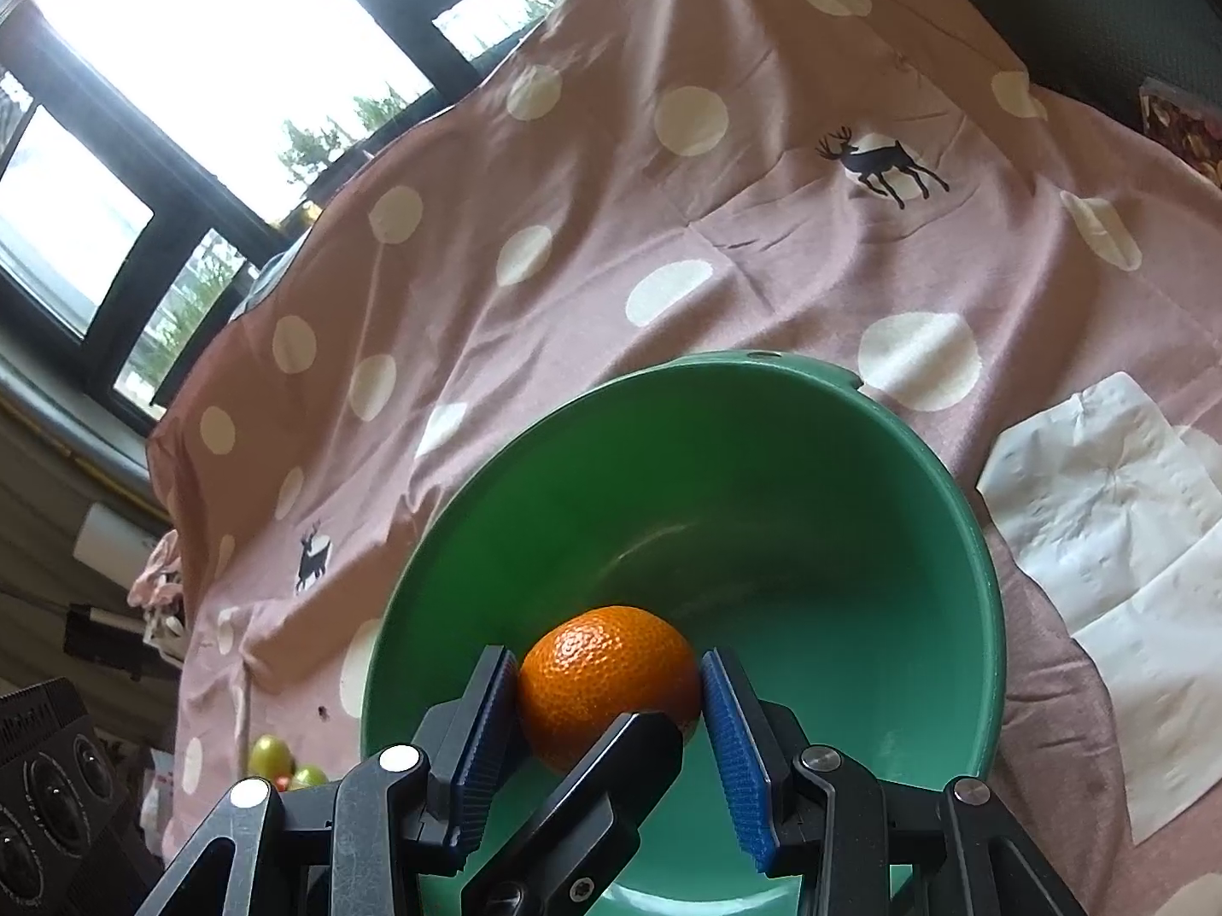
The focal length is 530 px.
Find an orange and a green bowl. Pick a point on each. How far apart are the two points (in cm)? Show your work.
Orange: at (613, 665), depth ≈ 10.8 cm
Green bowl: at (977, 557), depth ≈ 9.4 cm
Offset in the image plane ≈ 8.2 cm
Depth offset = 10.8 - 9.4 = 1.4 cm
Straight-line distance = √(offset in the image plane² + depth offset²) = √(8.2² + 1.4²) = 8.3 cm
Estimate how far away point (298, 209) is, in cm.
97.0
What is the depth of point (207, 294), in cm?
97.1
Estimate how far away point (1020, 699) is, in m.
0.130
